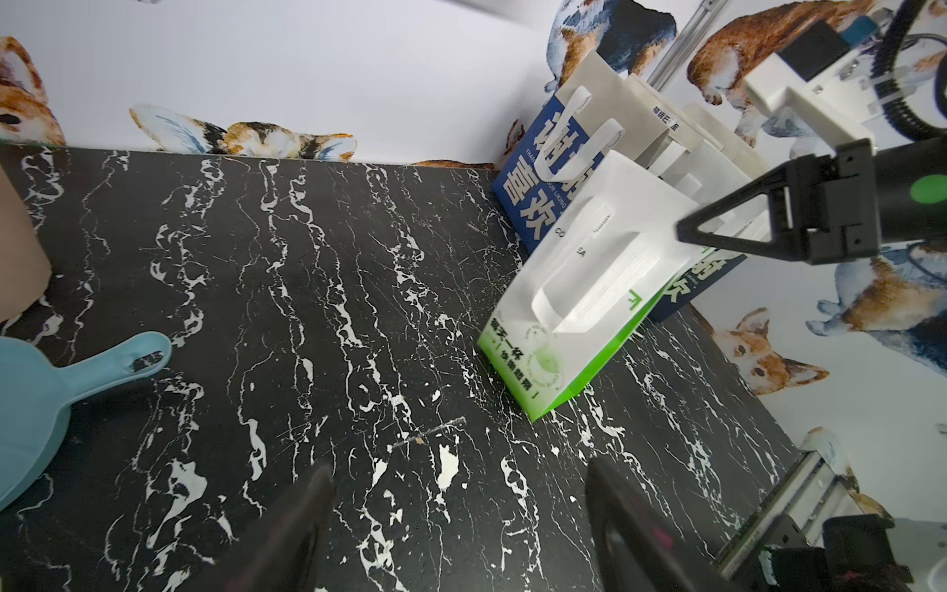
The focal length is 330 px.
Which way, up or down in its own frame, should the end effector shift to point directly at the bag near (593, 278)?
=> down
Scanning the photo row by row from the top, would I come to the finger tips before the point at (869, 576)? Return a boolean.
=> true
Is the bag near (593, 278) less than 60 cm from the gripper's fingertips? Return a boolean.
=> true
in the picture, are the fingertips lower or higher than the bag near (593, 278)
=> lower
